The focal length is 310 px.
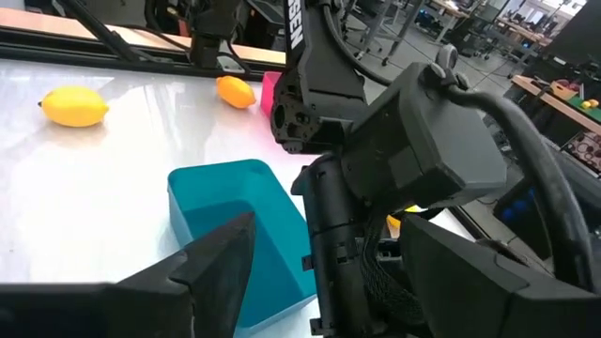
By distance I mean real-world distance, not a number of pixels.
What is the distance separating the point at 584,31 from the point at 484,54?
320.5 centimetres

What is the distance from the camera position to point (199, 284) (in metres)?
0.059

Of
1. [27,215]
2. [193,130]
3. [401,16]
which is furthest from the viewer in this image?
[401,16]

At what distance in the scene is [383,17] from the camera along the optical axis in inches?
140.77

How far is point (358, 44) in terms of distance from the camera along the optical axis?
4053 mm

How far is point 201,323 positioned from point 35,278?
1.034 feet

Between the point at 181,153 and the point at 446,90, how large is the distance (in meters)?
0.396

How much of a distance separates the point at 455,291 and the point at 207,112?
539mm

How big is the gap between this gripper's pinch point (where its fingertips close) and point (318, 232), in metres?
0.085

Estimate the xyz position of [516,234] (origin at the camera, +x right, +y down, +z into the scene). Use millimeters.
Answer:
(1564, 462, 2197)

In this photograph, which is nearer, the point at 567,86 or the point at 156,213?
the point at 156,213

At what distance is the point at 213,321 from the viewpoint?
6.7 centimetres

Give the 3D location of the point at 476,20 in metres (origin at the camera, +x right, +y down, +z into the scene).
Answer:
(2.904, -2.516, 5.023)

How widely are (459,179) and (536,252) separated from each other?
8.524 ft

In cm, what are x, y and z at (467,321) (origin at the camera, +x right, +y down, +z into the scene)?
(3.9, 3.6, 7.2)

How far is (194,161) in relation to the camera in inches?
17.76

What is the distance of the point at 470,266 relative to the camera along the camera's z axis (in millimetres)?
70

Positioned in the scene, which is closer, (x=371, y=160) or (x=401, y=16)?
(x=371, y=160)

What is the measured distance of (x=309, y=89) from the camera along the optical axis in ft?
0.699

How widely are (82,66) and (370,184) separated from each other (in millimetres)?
580

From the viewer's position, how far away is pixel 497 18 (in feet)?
15.802

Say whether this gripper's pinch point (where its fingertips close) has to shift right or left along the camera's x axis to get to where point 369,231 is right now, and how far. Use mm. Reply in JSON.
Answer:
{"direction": "right", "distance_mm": 28}

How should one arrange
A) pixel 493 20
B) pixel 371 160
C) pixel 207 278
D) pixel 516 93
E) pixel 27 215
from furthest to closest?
pixel 493 20 > pixel 516 93 > pixel 27 215 > pixel 371 160 > pixel 207 278

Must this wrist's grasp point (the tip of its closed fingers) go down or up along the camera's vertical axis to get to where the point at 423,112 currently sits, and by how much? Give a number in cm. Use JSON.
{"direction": "up", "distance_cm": 4.6}

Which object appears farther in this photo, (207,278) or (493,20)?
(493,20)

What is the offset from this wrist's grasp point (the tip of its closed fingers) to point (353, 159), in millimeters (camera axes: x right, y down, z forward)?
(20, -26, 73)

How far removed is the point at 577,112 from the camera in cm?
207.9
